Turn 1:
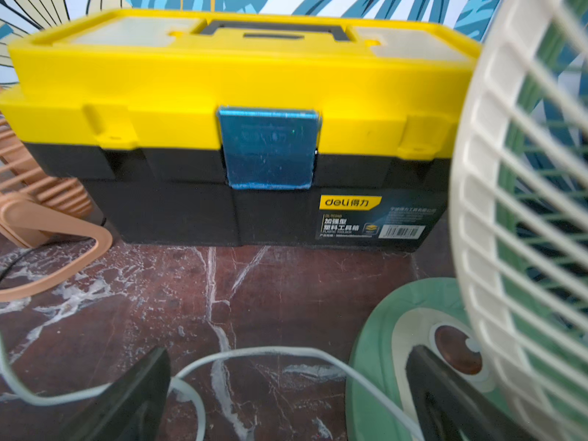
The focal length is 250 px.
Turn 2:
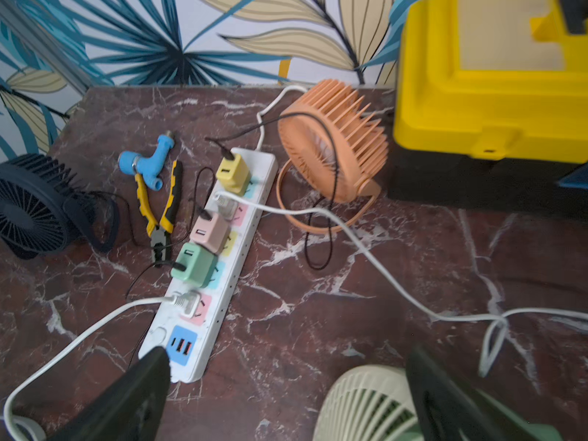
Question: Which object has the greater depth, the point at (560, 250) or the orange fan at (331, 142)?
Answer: point at (560, 250)

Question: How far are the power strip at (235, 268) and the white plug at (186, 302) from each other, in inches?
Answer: 2.8

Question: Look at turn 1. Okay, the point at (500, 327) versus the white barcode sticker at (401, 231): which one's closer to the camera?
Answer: point at (500, 327)

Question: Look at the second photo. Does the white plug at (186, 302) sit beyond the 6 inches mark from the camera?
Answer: yes

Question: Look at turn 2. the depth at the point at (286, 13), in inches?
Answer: 15.6

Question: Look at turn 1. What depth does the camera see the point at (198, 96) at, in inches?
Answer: 6.1

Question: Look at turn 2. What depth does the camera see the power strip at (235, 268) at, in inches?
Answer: 12.9

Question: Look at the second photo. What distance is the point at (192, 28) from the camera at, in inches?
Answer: 17.4

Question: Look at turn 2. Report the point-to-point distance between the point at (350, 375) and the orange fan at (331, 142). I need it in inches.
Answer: 7.6

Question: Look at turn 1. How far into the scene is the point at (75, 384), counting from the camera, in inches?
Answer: 7.4

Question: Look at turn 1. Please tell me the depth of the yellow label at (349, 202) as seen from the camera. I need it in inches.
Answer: 8.8

